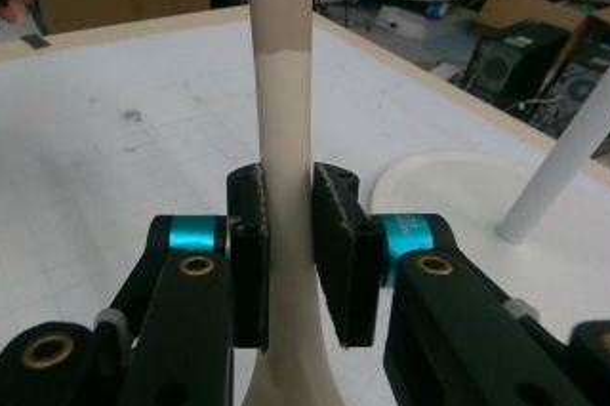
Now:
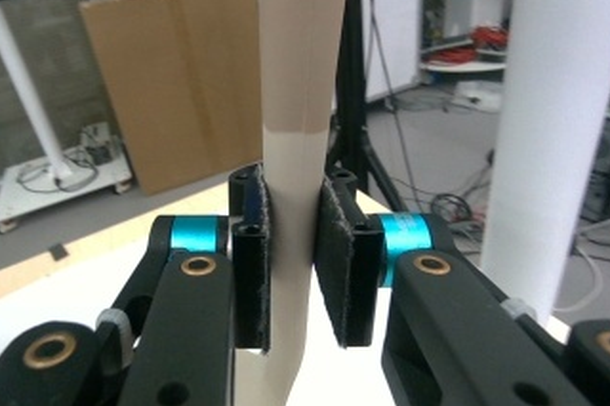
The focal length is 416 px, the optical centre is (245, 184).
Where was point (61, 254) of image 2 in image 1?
[41, 44]
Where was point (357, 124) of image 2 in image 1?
hidden
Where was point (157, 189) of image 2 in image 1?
hidden
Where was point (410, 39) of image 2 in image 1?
out of view
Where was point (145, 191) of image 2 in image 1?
hidden
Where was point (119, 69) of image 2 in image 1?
out of view
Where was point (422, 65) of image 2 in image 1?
out of view
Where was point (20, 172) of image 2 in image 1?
out of view
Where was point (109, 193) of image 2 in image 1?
hidden
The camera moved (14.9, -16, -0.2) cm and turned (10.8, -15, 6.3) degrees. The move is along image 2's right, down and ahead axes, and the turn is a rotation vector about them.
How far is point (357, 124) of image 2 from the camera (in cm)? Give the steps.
In image 1: hidden, so can't triangulate
Estimated depth ≈ 141.7 cm
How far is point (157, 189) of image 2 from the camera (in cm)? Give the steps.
In image 1: hidden, so can't triangulate
Estimated depth ≈ 207.7 cm
